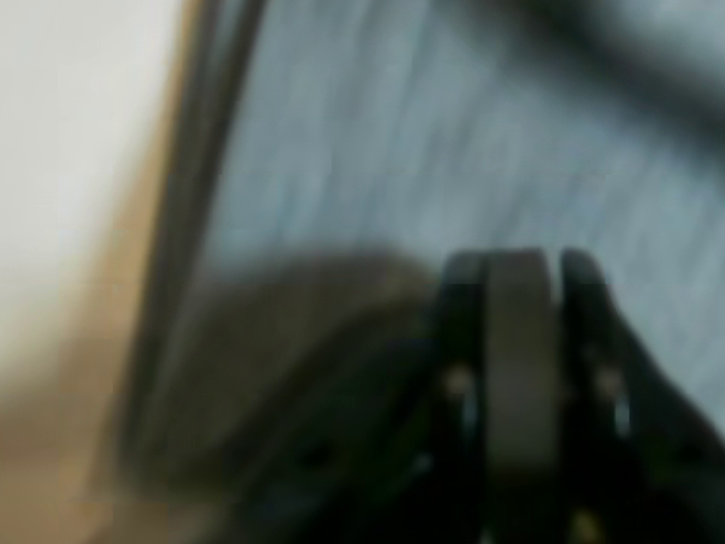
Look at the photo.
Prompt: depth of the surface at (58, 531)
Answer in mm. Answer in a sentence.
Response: The z-distance from the camera to the surface at (58, 531) is 117 millimeters.

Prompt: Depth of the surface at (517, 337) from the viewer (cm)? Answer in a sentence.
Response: The depth of the surface at (517, 337) is 10.4 centimeters.

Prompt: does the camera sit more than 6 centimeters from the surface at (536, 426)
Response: yep

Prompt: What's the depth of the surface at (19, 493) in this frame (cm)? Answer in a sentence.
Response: The depth of the surface at (19, 493) is 11.7 centimeters.

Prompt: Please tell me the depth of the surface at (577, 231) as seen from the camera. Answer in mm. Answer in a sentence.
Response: Measured from the camera, the surface at (577, 231) is 132 millimeters away.

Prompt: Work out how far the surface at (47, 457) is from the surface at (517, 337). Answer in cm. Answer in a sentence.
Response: Between the surface at (47, 457) and the surface at (517, 337), the distance is 5.9 centimeters.

